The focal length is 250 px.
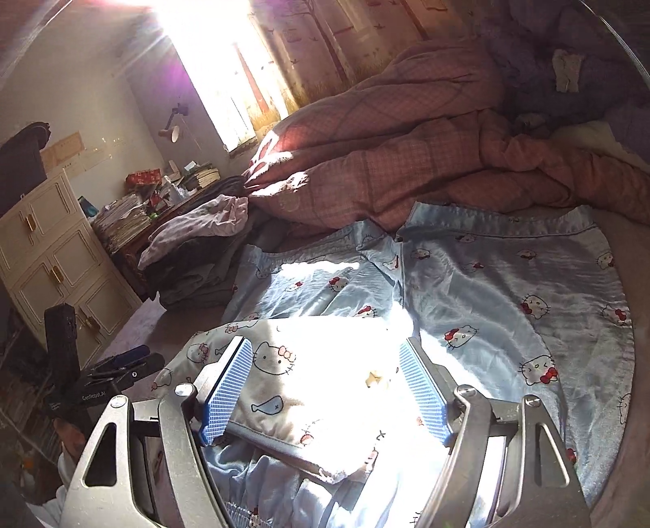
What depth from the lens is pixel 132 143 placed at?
1372 mm

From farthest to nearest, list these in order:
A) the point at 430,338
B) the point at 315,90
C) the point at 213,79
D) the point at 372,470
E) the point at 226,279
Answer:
the point at 213,79 → the point at 315,90 → the point at 226,279 → the point at 430,338 → the point at 372,470

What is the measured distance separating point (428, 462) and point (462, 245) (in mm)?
266

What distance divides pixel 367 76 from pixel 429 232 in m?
1.096

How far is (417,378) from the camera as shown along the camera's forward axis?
0.090 meters

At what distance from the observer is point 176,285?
44.7cm

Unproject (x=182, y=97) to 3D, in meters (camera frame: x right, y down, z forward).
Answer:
(-1.045, -1.293, 1.256)

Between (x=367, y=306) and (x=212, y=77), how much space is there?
1821mm

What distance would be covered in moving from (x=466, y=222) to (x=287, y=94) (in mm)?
1243

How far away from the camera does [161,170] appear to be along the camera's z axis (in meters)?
1.646

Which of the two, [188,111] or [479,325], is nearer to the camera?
[479,325]

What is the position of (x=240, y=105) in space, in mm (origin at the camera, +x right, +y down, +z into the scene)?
(-542, -1077, 1267)

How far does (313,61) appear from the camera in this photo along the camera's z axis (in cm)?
96.8

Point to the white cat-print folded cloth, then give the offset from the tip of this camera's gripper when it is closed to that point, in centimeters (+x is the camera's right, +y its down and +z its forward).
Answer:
(309, 378), offset (-1.4, 4.7, 5.9)

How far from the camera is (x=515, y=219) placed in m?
0.277

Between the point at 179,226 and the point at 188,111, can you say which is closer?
the point at 179,226

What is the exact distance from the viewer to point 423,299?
0.818 ft

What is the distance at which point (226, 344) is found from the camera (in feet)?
0.849
